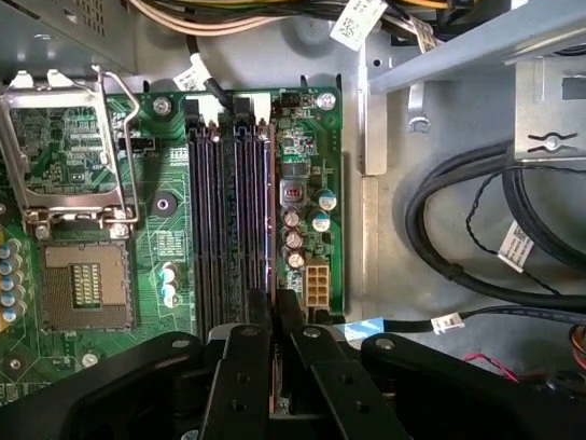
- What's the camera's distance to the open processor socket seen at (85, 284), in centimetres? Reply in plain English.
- Roughly 19.5 centimeters from the viewpoint.
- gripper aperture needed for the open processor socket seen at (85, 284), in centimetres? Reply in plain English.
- Something like 4.0 centimeters.
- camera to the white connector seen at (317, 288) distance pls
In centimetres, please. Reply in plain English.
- Depth: 18.4 centimeters.
